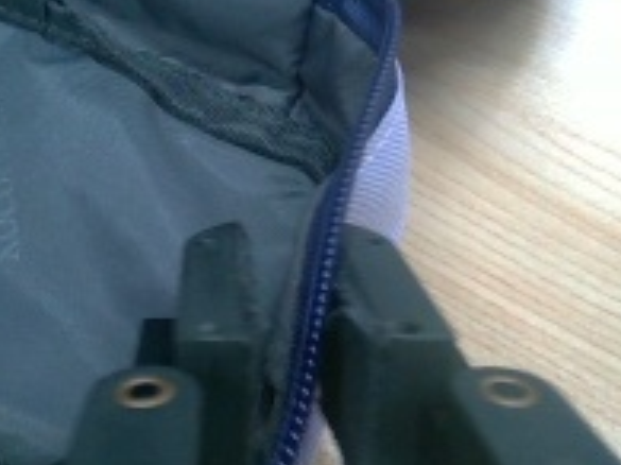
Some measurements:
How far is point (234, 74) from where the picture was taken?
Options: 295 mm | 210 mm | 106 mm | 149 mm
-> 149 mm
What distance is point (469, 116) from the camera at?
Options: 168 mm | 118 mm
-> 168 mm
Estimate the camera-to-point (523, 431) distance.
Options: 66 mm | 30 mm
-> 66 mm
